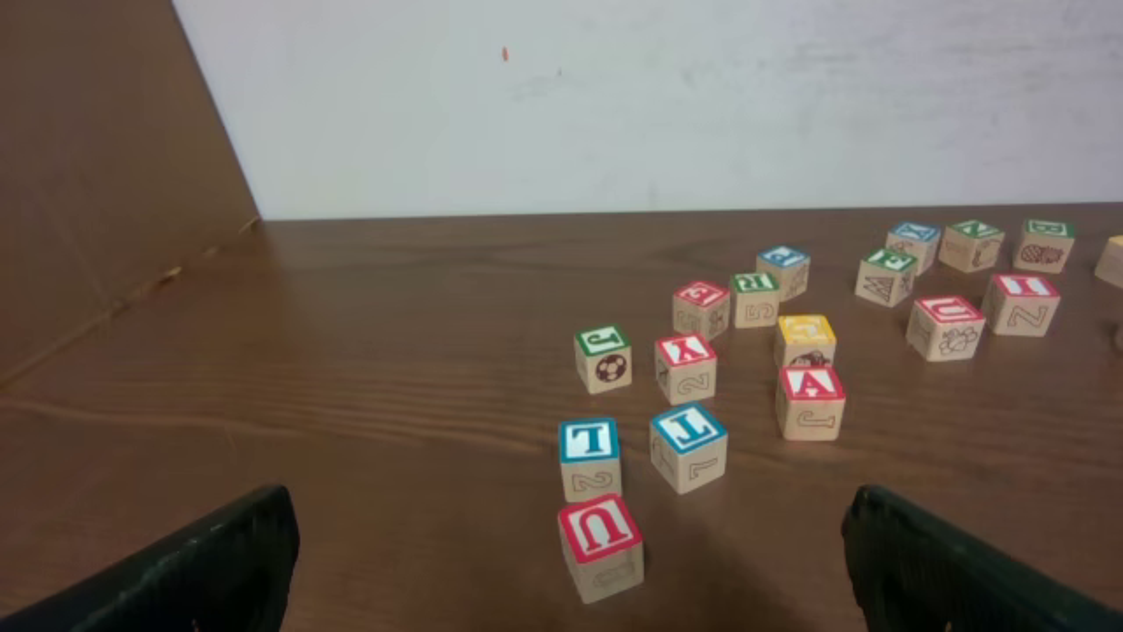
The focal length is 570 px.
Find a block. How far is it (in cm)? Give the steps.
Pixel: (688, 432)
Opposite edges: (671, 411), (706, 482)
Apparent size = sqrt((706 - 671)^2 + (482 - 411)^2) = 79 px
Physical size ≈ 4.0 cm
Distance from the camera = focal length * physical size / apparent size = 570 * 4.0 / 79 = 28.9 cm
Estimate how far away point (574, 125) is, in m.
0.584
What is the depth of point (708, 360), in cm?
34.2
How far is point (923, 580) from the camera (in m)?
0.072
